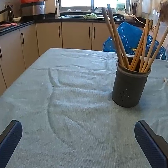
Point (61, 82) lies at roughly 395 millimeters from the camera.
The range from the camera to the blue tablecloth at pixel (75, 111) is 298 millimeters.
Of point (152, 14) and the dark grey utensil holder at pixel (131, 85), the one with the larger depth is point (152, 14).
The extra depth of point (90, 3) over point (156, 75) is 1403 millimeters.
